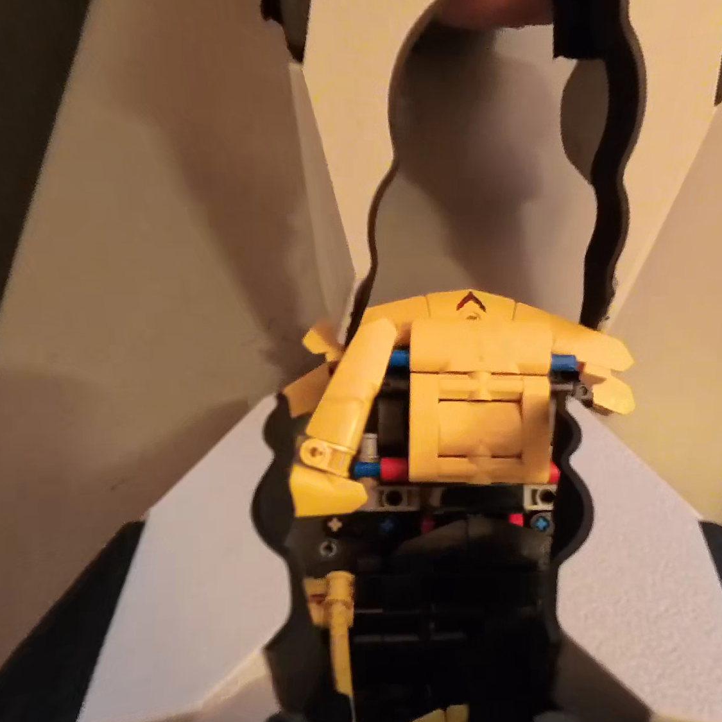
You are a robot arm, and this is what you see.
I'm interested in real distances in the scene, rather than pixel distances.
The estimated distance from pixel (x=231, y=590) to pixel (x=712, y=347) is 7in.
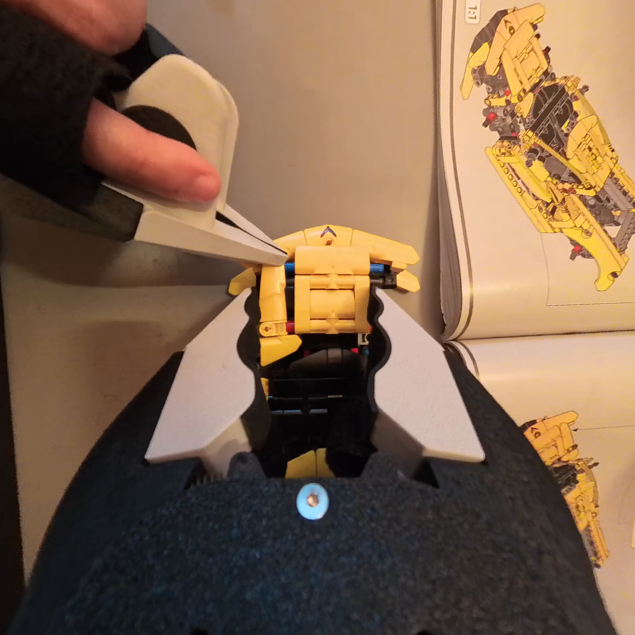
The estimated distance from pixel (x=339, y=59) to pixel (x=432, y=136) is 3in.
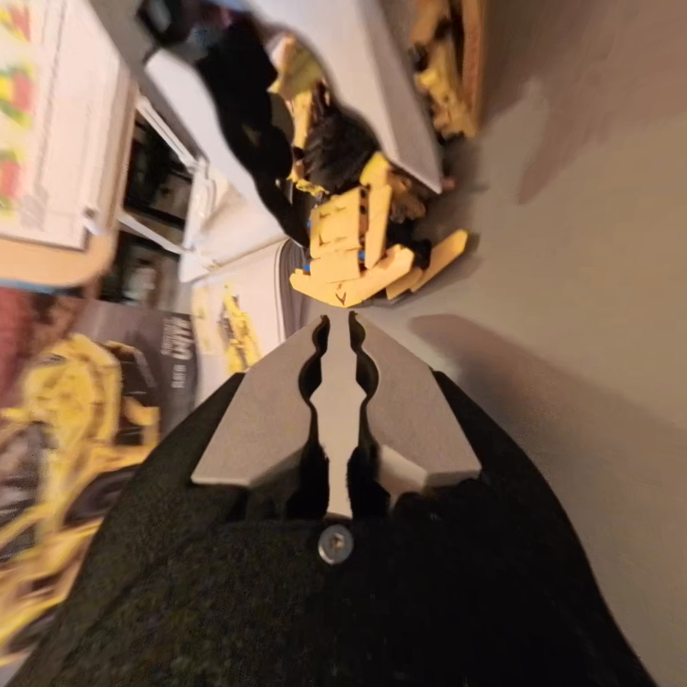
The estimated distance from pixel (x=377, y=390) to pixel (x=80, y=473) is 15in.
